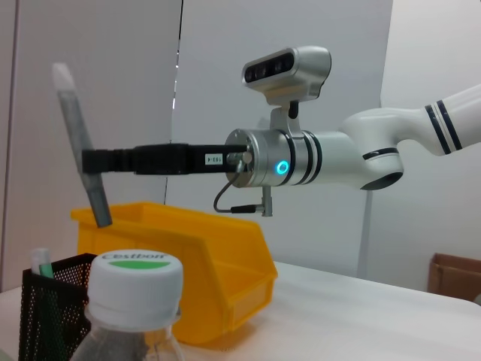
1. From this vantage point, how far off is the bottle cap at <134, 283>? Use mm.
147 mm
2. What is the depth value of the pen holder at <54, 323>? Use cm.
33.7 cm
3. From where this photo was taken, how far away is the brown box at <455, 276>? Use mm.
2103 mm
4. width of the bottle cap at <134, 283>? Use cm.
3.1 cm
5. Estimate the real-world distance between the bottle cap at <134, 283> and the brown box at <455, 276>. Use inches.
88.4 in
